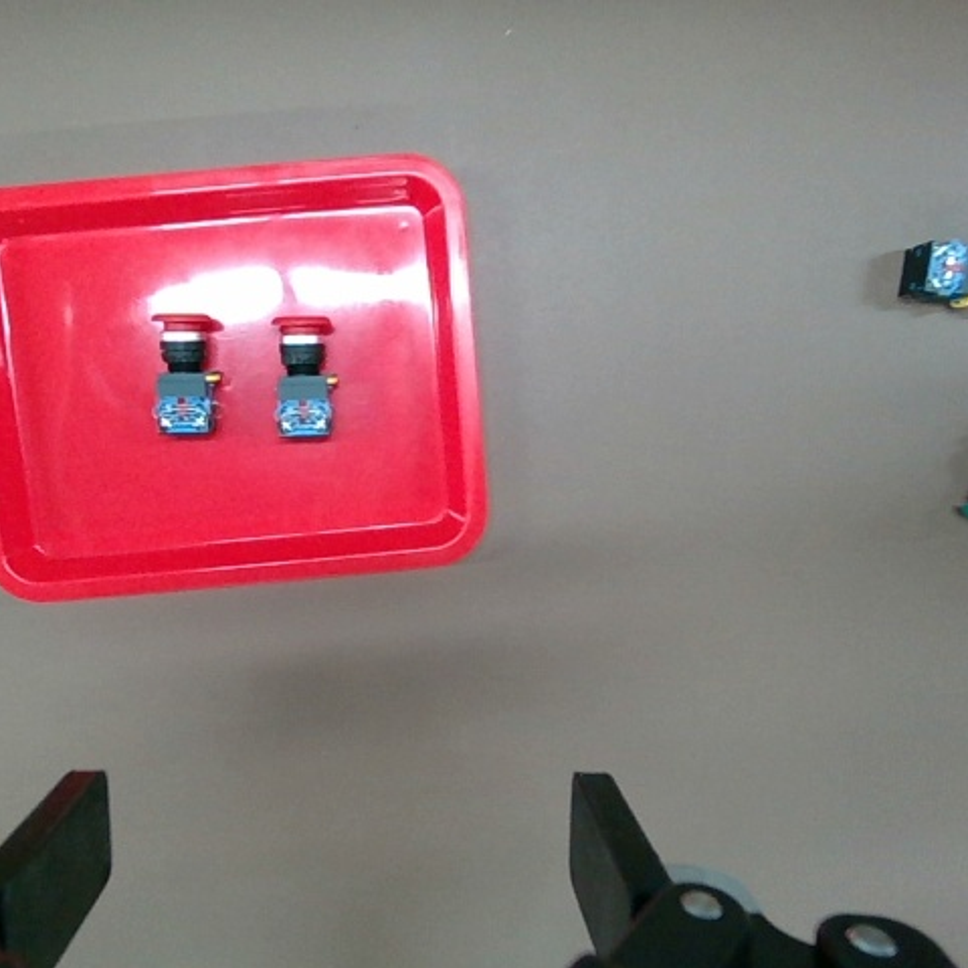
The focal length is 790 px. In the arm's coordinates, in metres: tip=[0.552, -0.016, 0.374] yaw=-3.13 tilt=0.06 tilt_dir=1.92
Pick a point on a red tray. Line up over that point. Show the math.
Red tray: pixel (95, 506)
Where the gripper would land: (367, 505)
Offset right in the image ≈ -0.185 m
Offset up in the image ≈ 0.003 m
Image right, in the arm's axes = (cos(yaw), sin(yaw)) = (cos(-3.13), sin(-3.13)) = (-1.000, -0.012)
Image up, in the arm's axes = (-sin(yaw), cos(yaw)) = (0.012, -1.000)
Move = offset right * image right + offset up * image up = -0.185 * (-1.000, -0.012) + 0.003 * (0.012, -1.000) = (0.185, -0.001) m
New position = tip + move = (0.552, -0.016) + (0.185, -0.001) = (0.737, -0.017) m
Length of the move = sqrt(0.185^2 + (-0.001)^2) = 0.185 m
Lined up already (within 0.02 m)? 0.185 >= 0.02, so no
